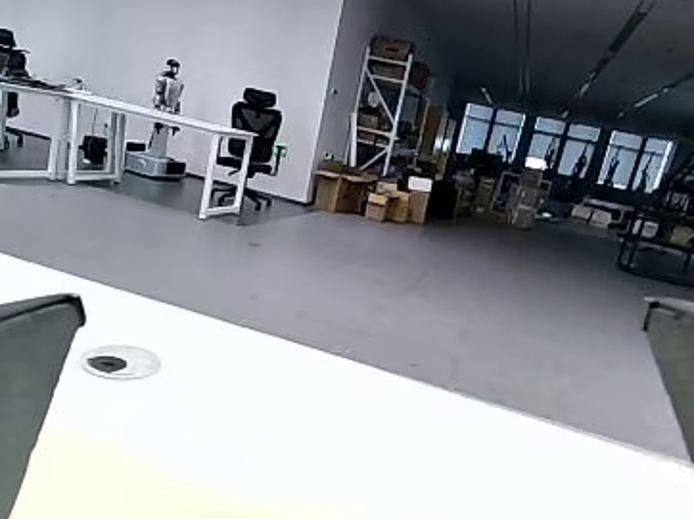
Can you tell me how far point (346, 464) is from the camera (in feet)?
1.17

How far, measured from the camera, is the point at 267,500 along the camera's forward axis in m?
0.32

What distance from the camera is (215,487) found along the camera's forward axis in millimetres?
321

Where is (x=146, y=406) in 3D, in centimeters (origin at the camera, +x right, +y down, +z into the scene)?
(-13.1, 9.7, 38.5)

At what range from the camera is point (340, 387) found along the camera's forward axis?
1.454 ft

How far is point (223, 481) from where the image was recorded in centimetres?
32.5

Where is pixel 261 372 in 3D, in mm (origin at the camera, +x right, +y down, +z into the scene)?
(-66, 88, 449)

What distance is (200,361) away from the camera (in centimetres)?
45.2

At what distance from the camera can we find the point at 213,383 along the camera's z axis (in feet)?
1.39

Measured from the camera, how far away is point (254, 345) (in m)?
0.49

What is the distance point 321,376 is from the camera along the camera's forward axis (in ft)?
1.50
